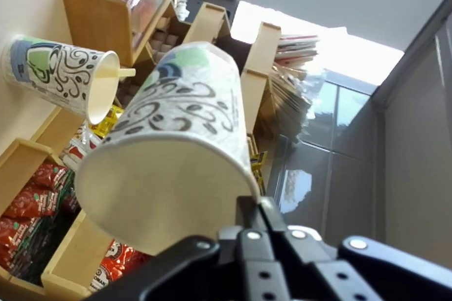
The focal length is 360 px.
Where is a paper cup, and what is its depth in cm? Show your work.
Pixel: (63, 71)
Edge pixels: (54, 103), (65, 44)
Size in the image = √((65 - 54)² + (103 - 44)²) = 60 px
Physical size ≈ 6.6 cm
Depth = focal length × physical size / size in the image = 360 × 6.6 / 60 = 39.6 cm
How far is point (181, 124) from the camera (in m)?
0.148
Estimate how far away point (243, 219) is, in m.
0.145
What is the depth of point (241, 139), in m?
0.167
